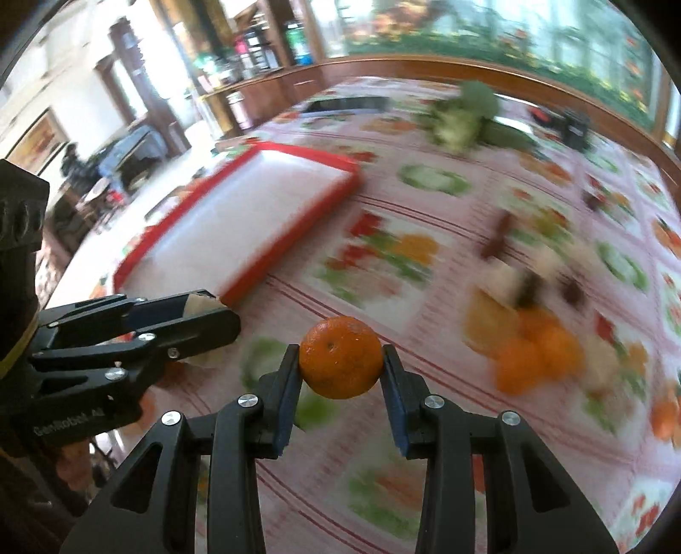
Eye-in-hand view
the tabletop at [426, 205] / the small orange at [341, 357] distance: 19.4 cm.
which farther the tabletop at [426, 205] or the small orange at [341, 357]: The tabletop.
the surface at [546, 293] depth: 16.1 cm.
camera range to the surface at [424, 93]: 41.2 cm.
